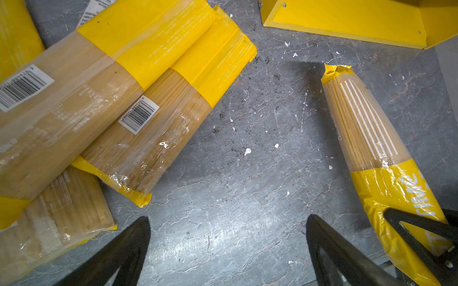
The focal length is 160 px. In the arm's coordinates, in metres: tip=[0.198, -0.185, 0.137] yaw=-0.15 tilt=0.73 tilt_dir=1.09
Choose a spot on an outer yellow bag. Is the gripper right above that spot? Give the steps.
Outer yellow bag: at (390, 183)
Going straight down, the gripper lands at: (200, 197)
Gap right in the image ≈ 0.246 m
Gap up in the image ≈ 0.016 m
Image right, in the arm's axes = (cos(yaw), sin(yaw)) = (cos(-0.15), sin(-0.15)) = (0.989, -0.149)
Image up, in the arm's axes = (-sin(yaw), cos(yaw)) = (0.149, 0.989)
Move = gap right × image right + gap up × image up = 0.246 × (0.989, -0.149) + 0.016 × (0.149, 0.989) = (0.246, -0.021) m
Goal = tip + move = (0.198, -0.185) + (0.246, -0.021) = (0.444, -0.206) m
Distance to move = √(0.246² + (-0.021)²) = 0.247 m
Lined up (within 0.02 m)? 0.247 ≥ 0.02, so no
